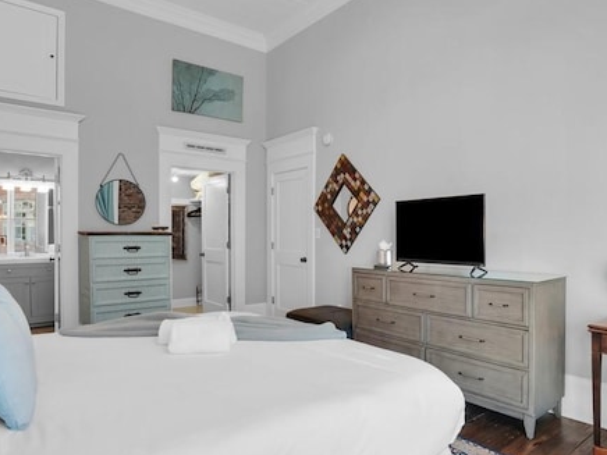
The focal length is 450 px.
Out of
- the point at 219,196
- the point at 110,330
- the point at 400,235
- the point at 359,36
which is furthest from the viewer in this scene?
the point at 219,196

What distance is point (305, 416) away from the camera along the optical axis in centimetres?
130

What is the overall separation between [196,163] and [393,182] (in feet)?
8.13

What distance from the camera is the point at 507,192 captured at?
3.14 m

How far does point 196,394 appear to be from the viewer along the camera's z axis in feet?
4.86

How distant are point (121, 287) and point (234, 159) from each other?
6.67 feet

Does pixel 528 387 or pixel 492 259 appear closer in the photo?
pixel 528 387

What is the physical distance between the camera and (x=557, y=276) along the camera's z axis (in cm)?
279

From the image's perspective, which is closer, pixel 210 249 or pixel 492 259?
pixel 492 259

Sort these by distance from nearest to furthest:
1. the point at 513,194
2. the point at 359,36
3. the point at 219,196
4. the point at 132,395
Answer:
1. the point at 132,395
2. the point at 513,194
3. the point at 359,36
4. the point at 219,196

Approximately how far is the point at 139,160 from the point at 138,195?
39 centimetres

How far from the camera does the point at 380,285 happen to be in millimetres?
3501

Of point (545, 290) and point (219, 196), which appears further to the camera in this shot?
point (219, 196)

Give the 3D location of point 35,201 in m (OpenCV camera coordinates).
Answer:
(-3.50, -0.35, 6.36)

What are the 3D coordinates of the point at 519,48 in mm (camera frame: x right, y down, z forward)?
(1563, -1296, 3065)

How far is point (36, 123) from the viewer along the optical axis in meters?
4.54

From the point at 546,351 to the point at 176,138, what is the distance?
4352mm

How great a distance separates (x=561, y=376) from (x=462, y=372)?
0.64 m

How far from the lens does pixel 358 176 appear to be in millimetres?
4456

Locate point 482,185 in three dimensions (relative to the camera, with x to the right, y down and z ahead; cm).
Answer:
(138, -32, 331)

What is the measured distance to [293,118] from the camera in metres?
5.43

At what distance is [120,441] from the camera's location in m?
1.19

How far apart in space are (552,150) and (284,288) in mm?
3512
